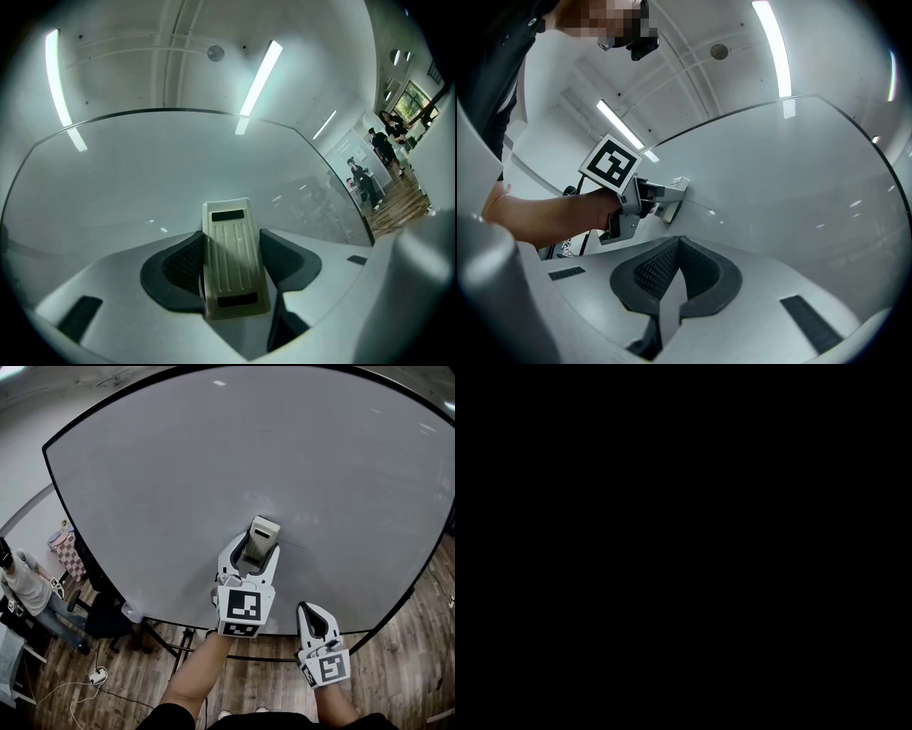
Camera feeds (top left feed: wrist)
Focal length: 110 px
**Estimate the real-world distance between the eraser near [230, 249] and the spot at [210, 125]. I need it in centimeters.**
About 26.4 cm.

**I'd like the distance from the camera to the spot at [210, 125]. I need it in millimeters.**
Approximately 251 mm.

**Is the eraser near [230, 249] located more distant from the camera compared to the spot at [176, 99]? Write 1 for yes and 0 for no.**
0

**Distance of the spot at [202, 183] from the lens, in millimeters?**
I'd say 149 mm.

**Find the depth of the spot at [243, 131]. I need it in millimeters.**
Estimated at 280 mm.

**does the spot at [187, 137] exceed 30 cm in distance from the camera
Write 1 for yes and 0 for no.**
0

